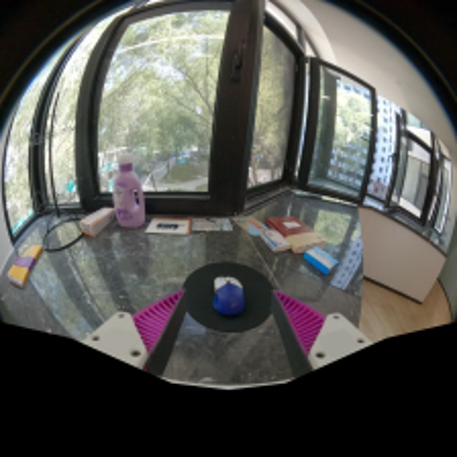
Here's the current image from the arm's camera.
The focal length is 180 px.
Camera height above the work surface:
32.4 cm.
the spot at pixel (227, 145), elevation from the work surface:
29.7 cm.
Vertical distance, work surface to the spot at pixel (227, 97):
48.3 cm.
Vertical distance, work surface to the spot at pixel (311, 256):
2.3 cm.
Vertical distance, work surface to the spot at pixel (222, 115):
41.0 cm.
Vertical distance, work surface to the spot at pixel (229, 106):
44.8 cm.
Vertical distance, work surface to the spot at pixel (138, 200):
9.6 cm.
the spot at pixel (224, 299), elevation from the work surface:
3.8 cm.
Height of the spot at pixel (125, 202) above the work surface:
10.3 cm.
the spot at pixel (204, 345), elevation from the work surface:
0.0 cm.
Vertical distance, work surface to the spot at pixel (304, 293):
0.0 cm.
